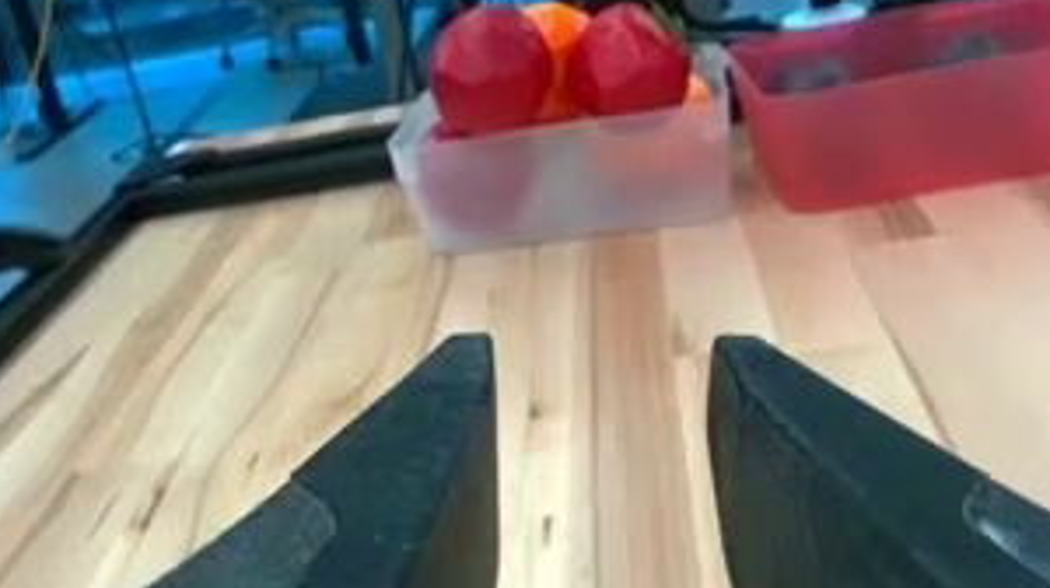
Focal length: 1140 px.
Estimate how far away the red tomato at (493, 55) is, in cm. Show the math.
Actual size: about 6.3 cm
Edge pixels: (493, 8), (493, 131)
Size in pixels = 131 - 8 = 123 px
Distance = focal length * actual size / size in pixels = 1140 * 6.3 / 123 = 58.4 cm
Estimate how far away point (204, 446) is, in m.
0.485
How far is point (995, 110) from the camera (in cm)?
55.9
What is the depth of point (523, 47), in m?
0.584
